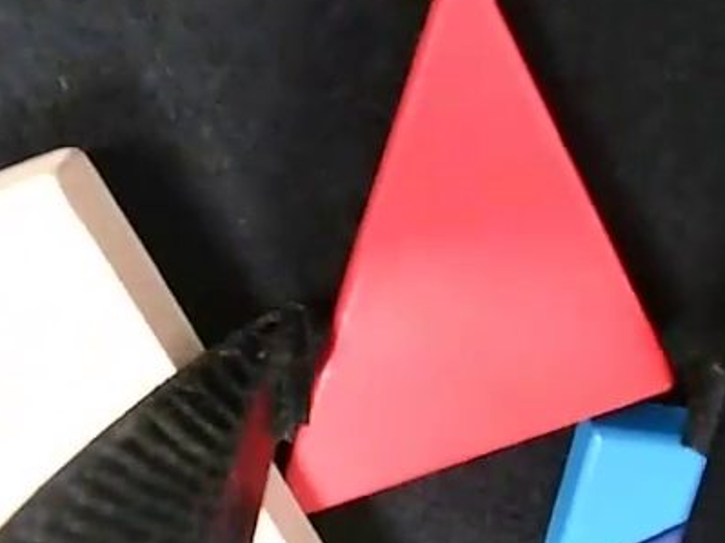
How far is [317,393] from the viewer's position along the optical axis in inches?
4.78

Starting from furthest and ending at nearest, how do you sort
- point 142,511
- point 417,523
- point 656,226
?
point 417,523 → point 656,226 → point 142,511

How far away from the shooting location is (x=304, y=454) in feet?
0.421

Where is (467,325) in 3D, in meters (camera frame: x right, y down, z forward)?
(0.014, 0.007, 0.112)

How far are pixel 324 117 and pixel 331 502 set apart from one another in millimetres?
62

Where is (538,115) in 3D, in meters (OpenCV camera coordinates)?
(0.020, -0.018, 0.095)

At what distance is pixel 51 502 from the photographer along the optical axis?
0.298ft

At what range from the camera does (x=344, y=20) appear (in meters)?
0.100

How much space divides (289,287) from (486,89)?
0.143 ft

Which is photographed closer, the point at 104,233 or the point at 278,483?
the point at 104,233

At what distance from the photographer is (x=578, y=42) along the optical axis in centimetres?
10.1

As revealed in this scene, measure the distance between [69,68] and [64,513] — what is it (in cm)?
5.4

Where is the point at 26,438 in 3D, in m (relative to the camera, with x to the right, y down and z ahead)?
(-0.051, 0.025, 0.128)

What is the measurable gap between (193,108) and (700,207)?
6.9 cm

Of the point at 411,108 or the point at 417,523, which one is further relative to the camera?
the point at 417,523

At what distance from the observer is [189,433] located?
10.0 cm

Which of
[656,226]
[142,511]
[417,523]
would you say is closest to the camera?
[142,511]

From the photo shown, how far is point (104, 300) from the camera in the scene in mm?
112

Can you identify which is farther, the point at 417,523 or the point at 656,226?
the point at 417,523

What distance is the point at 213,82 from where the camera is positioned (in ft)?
0.343

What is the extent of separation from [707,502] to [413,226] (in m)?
0.045

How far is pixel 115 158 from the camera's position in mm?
111

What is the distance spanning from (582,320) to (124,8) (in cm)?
7.1
